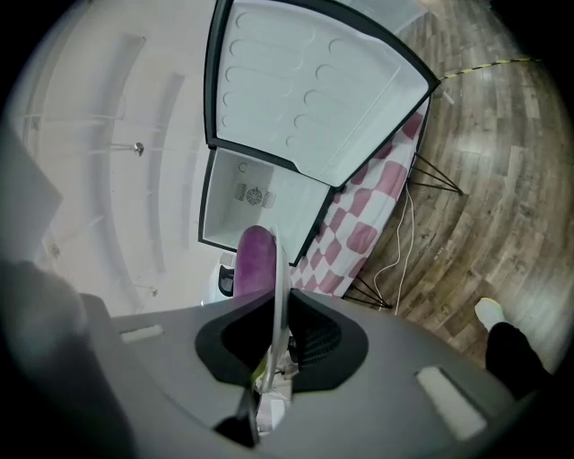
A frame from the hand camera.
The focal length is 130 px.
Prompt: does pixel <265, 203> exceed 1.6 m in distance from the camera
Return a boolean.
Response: False

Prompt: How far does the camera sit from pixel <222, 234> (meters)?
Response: The camera is separated from pixel <222, 234> by 0.62 m.

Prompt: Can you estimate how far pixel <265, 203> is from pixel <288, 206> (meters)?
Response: The Euclidean distance from pixel <288, 206> to pixel <265, 203> measures 0.13 m.

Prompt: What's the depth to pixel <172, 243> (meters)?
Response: From the lens, pixel <172, 243> is about 3.20 m away.

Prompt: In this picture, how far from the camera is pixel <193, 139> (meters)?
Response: Relative to the camera, pixel <193, 139> sits at a depth of 2.86 m.

